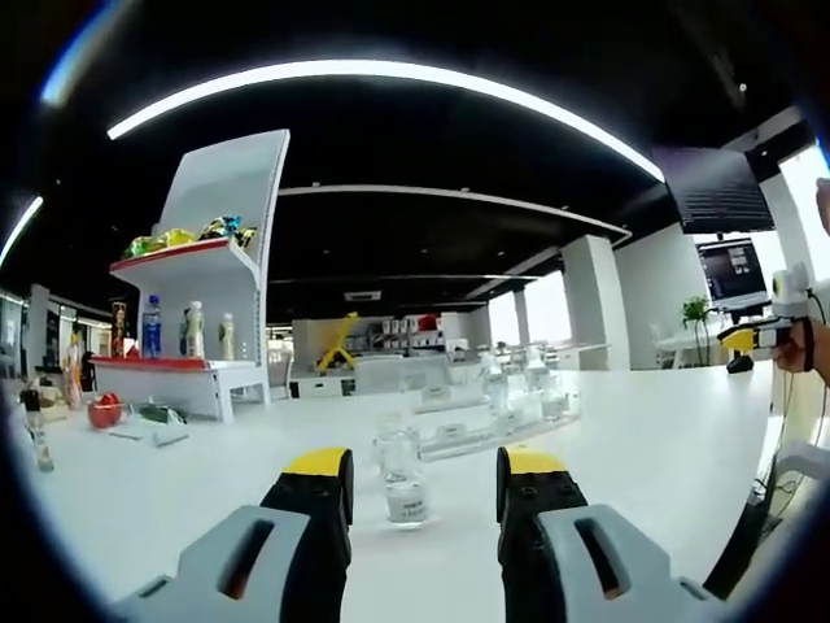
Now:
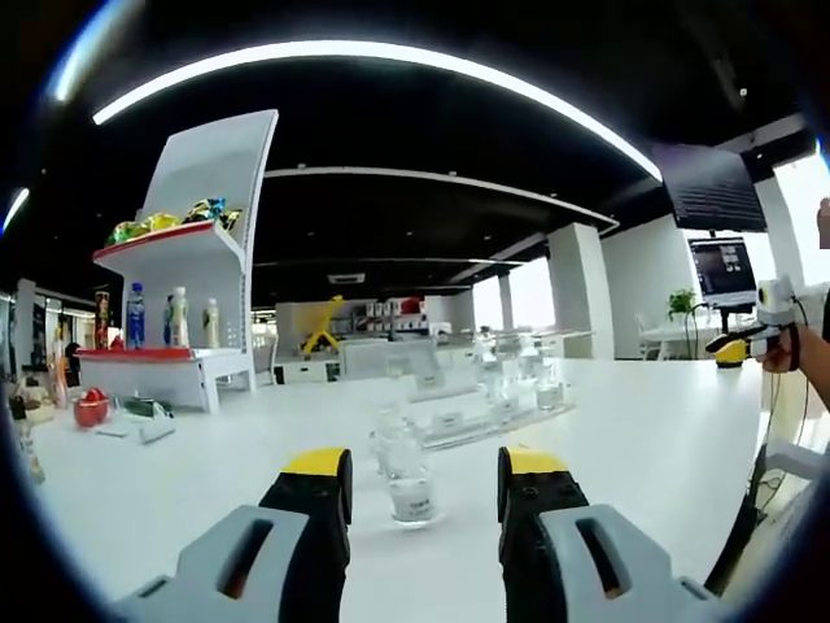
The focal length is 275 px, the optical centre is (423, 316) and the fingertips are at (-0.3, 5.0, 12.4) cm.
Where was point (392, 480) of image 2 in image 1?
[389, 483]
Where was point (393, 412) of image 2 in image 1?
[395, 419]
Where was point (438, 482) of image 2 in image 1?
[435, 486]
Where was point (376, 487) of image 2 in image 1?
[378, 490]
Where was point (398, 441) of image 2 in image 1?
[393, 443]
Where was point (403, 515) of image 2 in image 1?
[397, 516]
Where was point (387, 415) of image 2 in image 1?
[388, 422]
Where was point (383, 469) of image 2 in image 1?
[382, 472]
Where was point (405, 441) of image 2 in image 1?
[400, 442]
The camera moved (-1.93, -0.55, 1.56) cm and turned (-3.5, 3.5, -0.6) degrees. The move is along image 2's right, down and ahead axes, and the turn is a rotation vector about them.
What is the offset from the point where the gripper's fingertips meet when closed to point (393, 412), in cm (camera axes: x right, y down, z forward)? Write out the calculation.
Same point in image 1: (395, 419)
Lens distortion: small
With the camera's turn undone = (395, 419) rotated by (3.5, -3.5, 0.6) degrees = (378, 401)
Parallax in x = 378 - 393 = -15 px
Pixels from centre = 378 - 423 = -45 px
Depth = (focal length * move right - pixels from centre * move ahead) / parallax = (275 * (-1.93) - (-45) * 1.56) / (-15) = (-530.75 - (-70.2)) / (-15) = -460.55 / (-15) = 30.7 cm
Right of the camera ≈ -3.5 cm
Down from the camera ≈ 11.2 cm
Offset = (right, down, depth) - fingertips = (-3.5, 11.2, 30.7) - (-0.3, 5.0, 12.4) = (-3.2, 6.2, 18.3) cm
Is that point where the fingertips would close? no
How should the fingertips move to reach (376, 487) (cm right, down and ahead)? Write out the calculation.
Same point in image 1: (378, 490)
Lens distortion: too large to triangulate
Depth by eye ≈ 26.9 cm
Right of the camera ≈ -5.4 cm
Down from the camera ≈ 19.7 cm
Offset = (right, down, depth) - fingertips = (-5.4, 19.7, 26.9) - (-0.3, 5.0, 12.4) = (-5.1, 14.7, 14.5) cm
Is that point where the fingertips would close? no
